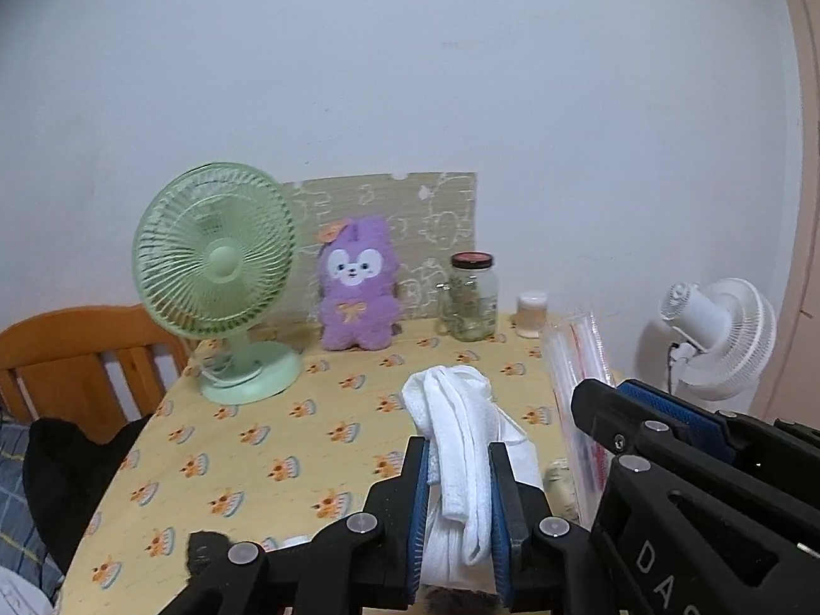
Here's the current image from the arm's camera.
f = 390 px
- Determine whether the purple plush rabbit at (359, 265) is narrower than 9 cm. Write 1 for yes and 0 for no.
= 0
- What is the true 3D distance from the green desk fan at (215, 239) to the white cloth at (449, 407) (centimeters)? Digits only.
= 39.7
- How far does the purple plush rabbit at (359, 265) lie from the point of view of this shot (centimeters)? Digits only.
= 61.3
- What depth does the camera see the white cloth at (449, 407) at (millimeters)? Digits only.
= 113
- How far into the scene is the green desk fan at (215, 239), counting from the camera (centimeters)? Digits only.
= 36.8
